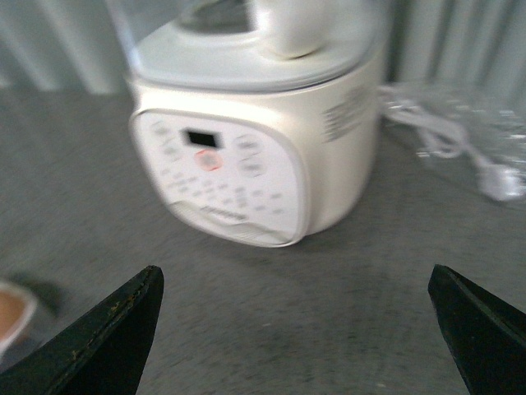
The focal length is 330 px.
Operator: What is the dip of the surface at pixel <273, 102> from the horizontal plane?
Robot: 79 degrees
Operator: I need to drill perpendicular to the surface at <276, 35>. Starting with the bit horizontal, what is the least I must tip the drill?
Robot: 12 degrees
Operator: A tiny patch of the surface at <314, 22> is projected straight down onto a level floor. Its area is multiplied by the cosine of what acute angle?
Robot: 82 degrees
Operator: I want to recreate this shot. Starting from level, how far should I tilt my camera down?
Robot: 43 degrees
